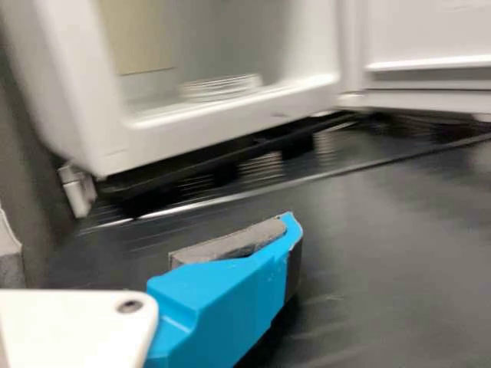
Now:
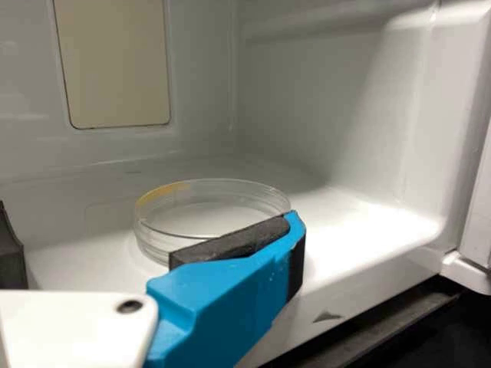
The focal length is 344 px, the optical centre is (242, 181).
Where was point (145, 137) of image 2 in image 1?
[159, 78]
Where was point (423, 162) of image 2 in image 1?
[320, 46]
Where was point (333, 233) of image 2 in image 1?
[280, 88]
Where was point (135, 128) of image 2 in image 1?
[152, 72]
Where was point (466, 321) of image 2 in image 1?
[358, 129]
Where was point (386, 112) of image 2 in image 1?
[299, 24]
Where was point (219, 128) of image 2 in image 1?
[205, 68]
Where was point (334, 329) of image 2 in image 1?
[285, 128]
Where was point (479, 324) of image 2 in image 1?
[365, 129]
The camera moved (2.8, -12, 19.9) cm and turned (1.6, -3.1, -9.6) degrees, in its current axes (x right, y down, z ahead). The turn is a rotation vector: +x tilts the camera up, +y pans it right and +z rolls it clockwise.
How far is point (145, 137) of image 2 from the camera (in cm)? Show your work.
In image 1: (159, 78)
Lens distortion: small
With the camera's turn undone = (159, 78) rotated by (-1.6, 3.1, 9.6) degrees = (196, 79)
Shift in y = 79 - 137 = -58 px
Pixels from centre = 79 - 181 = -102 px
Depth = (focal length * move down - pixels from centre * move ahead) / shift = (344 * (-12) - (-102) * 19.9) / (-58) = (-4128 - (-2029.8)) / (-58) = -2098.2 / (-58) = 36.2 cm
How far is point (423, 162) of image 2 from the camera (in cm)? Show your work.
In image 1: (320, 46)
Lens distortion: small
With the camera's turn undone = (320, 46) rotated by (-1.6, 3.1, 9.6) degrees = (360, 71)
Shift in y = 71 - 162 = -91 px
Pixels from centre = 71 - 181 = -110 px
Depth = (focal length * move down - pixels from centre * move ahead) / shift = (344 * (-12) - (-110) * 19.9) / (-91) = (-4128 - (-2189)) / (-91) = -1939 / (-91) = 21.3 cm
